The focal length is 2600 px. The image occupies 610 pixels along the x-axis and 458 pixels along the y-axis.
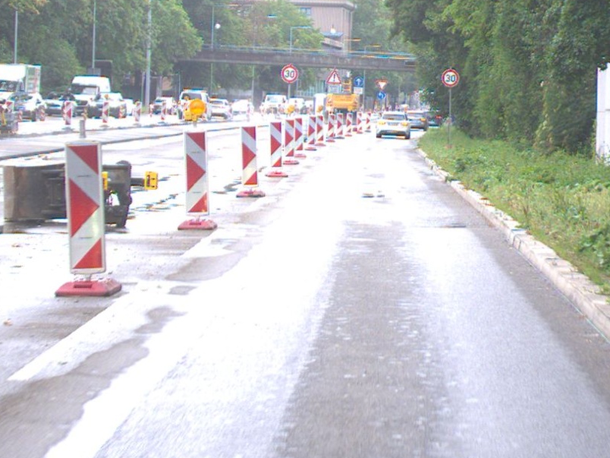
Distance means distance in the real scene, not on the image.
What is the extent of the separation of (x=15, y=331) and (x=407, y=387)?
4.11 meters

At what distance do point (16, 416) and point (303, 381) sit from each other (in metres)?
2.42

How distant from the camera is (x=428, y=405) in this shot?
1349 centimetres

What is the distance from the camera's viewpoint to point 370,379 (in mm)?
14734

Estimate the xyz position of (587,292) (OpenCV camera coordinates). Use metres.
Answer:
(2.31, 0.52, 21.22)

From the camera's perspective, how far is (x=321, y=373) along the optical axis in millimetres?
15143

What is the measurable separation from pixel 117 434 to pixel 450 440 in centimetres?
161

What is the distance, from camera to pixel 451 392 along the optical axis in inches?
553

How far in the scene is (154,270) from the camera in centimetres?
2396

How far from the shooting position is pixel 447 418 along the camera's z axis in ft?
42.3

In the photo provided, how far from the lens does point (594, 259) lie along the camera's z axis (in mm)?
24283

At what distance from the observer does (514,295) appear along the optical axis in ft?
70.4

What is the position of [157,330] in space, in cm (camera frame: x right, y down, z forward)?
(-101, 69, 1793)

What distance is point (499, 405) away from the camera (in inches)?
528

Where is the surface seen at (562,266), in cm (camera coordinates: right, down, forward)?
(245, 36, 2466)
